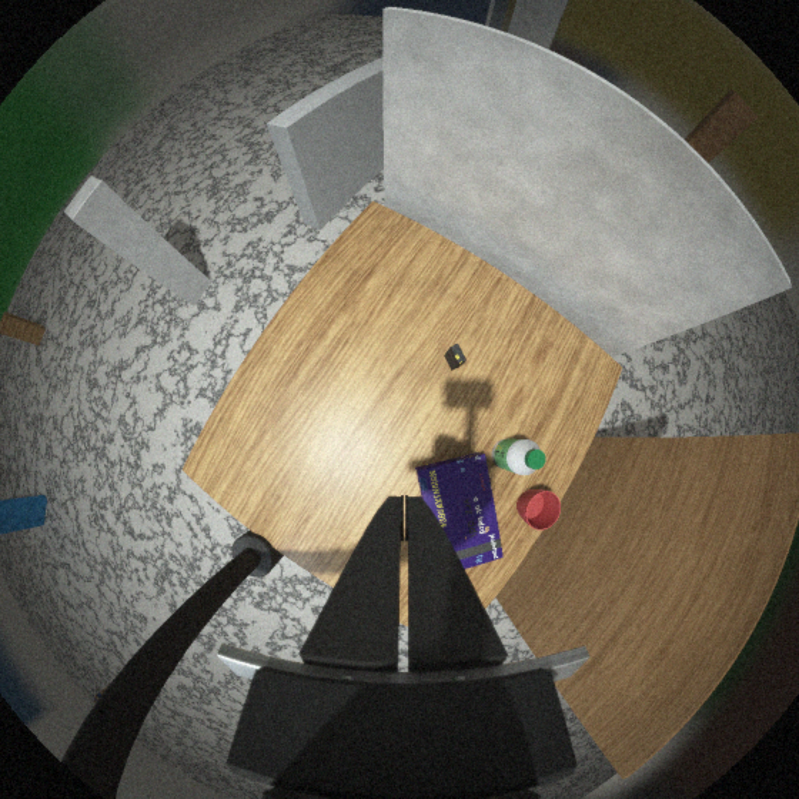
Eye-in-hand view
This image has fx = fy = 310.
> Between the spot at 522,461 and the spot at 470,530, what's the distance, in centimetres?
15
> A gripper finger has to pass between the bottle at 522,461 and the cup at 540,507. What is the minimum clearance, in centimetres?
5
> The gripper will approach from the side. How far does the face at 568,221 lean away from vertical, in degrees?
0
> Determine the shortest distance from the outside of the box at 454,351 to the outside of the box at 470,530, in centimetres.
15
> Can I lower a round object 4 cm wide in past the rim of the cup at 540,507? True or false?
true
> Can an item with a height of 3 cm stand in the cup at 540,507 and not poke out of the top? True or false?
true
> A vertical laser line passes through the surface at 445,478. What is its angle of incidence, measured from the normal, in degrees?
0
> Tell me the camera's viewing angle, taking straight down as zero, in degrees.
6
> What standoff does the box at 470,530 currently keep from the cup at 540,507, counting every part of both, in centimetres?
5
